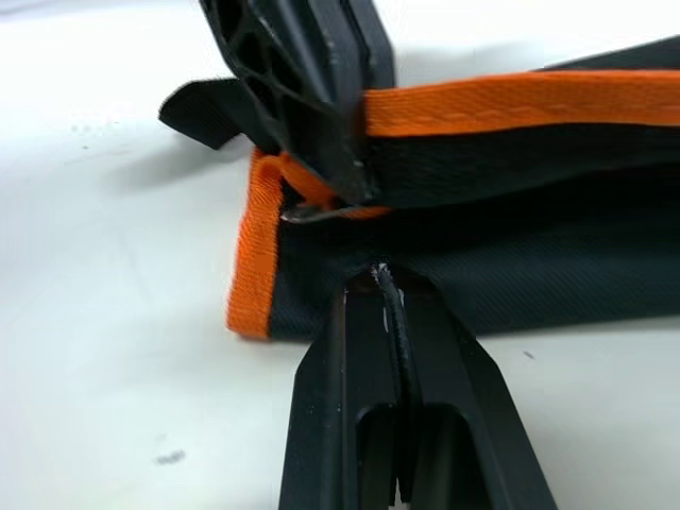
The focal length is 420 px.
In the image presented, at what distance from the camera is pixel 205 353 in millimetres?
95

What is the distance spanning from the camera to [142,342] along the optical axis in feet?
0.320

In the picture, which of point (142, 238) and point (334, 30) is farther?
point (142, 238)

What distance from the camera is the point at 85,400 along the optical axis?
9.1cm

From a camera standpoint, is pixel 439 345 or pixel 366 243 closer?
pixel 439 345

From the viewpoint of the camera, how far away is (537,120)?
0.073 m

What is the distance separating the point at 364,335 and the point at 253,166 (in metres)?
0.074

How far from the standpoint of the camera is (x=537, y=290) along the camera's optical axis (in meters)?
0.096

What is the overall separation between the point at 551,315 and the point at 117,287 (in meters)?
0.107

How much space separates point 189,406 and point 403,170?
0.067m

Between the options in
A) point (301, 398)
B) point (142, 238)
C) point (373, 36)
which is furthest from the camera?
point (142, 238)

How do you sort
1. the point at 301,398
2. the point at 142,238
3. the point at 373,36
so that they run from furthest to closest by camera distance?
the point at 142,238 > the point at 373,36 > the point at 301,398

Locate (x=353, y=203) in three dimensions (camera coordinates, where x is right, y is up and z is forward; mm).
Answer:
(3, 11, 94)

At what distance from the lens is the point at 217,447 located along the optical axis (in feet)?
0.275

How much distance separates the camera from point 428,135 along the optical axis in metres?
0.079

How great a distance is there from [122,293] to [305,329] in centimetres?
4.9

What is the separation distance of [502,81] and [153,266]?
0.092 meters

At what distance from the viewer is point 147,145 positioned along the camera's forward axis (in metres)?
0.139

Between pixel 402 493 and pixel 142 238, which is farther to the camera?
pixel 142 238

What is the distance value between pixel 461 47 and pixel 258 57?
10.7 cm

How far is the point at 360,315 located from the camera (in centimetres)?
7.4

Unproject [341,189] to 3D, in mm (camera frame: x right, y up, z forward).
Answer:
(0, 14, 93)

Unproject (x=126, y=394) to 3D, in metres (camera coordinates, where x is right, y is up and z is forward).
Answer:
(-0.047, -0.032, 0.091)
